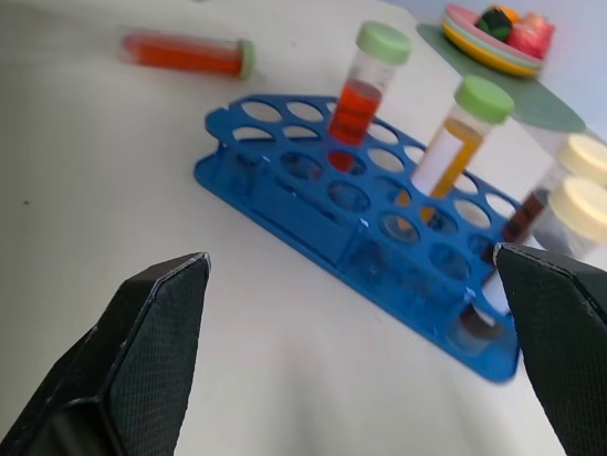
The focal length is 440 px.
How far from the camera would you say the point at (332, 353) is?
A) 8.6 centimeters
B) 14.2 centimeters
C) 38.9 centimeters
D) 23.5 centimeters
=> D
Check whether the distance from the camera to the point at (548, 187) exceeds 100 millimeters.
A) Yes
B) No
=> A
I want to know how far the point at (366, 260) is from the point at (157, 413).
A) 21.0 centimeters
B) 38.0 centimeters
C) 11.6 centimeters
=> A
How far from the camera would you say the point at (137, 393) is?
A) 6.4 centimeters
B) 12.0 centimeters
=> A
